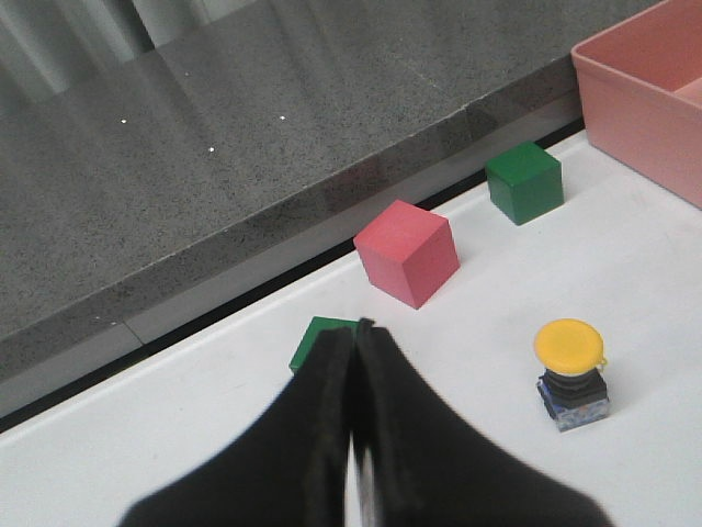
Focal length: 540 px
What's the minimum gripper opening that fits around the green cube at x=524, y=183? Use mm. About 72 mm.
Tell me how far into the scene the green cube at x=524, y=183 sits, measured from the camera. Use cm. About 47 cm.
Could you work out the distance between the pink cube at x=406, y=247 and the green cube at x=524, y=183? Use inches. About 5 in.
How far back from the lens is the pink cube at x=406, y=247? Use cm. About 44 cm.
